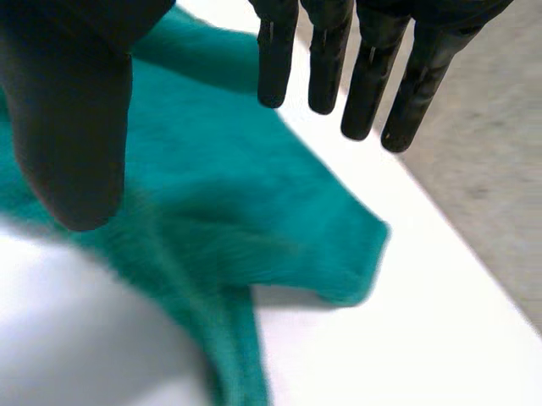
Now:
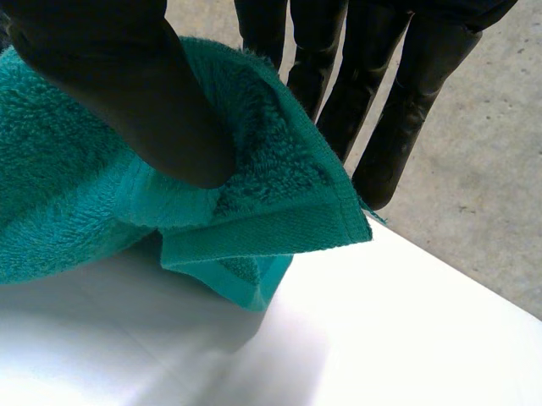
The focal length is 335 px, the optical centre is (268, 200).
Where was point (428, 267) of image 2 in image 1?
[516, 327]
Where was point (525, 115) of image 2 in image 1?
out of view
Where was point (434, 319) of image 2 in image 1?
[507, 386]
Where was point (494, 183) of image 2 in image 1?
out of view
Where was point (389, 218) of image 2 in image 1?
[489, 256]
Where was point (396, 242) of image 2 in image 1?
[489, 284]
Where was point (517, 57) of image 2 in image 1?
out of view
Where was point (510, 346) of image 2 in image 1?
out of view
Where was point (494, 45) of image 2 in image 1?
out of view
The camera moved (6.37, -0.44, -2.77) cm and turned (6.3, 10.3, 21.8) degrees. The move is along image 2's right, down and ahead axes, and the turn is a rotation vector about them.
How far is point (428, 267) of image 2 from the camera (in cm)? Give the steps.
Same point in image 1: (516, 327)
Lens distortion: small
Without the rotation = (516, 327) rotated by (-6.3, -10.3, -21.8) degrees = (472, 269)
Disparity in x = 472 - 428 = 44 px
Pixels from centre = 472 - 268 = 204 px
Depth = (focal length * move right - pixels from centre * move ahead) / disparity = (335 * 6.37 - 204 * (-2.77)) / 44 = (2133.95 - (-565.08)) / 44 = 2699.03 / 44 = 61.3 cm
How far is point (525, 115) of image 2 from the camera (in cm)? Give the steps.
Same point in image 1: out of view, so can't triangulate
Estimated depth ~ 54.8 cm
